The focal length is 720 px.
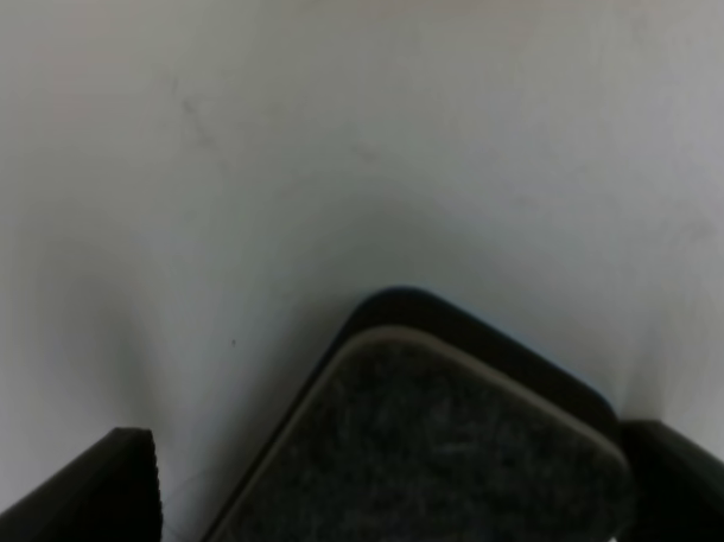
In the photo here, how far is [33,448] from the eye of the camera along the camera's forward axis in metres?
0.13

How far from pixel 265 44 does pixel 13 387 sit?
0.245 feet

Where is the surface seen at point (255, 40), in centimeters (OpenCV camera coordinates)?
(-1.4, -3.1, 9.6)

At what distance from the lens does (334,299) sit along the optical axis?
0.11 metres

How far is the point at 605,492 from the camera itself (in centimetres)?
9.4

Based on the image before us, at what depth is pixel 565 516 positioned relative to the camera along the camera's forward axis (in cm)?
9.5

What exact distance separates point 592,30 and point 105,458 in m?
0.09

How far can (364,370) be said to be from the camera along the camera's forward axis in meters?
0.10

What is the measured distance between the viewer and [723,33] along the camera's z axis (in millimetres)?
88

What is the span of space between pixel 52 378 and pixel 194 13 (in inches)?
2.61

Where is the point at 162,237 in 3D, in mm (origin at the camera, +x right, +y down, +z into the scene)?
(-30, -5, 109)

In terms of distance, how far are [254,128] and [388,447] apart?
0.05 meters

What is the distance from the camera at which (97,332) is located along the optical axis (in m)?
0.12

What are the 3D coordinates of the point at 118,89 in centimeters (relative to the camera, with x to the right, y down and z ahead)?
(-3.4, -2.6, 10.2)

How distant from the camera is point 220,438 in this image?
122 millimetres

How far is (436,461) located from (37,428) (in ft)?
0.24

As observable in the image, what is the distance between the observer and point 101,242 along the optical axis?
0.366ft

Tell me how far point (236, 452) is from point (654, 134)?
0.266 feet
